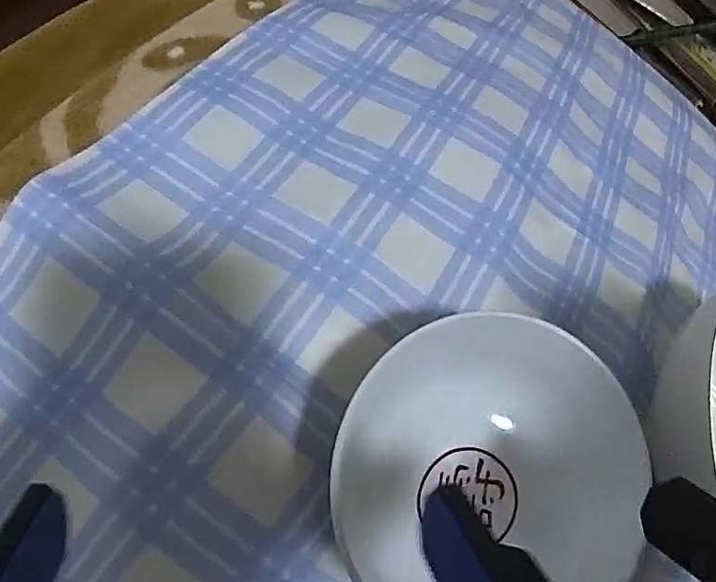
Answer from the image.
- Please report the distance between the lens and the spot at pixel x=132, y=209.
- 8.2 inches
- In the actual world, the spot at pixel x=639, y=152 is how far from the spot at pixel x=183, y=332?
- 12.0 inches
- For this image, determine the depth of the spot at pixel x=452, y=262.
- 9.4 inches
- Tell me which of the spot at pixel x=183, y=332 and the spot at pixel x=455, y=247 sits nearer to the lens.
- the spot at pixel x=183, y=332
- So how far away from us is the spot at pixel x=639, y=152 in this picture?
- 13.1 inches
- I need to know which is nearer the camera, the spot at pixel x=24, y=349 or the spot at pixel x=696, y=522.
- the spot at pixel x=696, y=522
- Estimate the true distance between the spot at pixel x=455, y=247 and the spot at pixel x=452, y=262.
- 0.3 inches
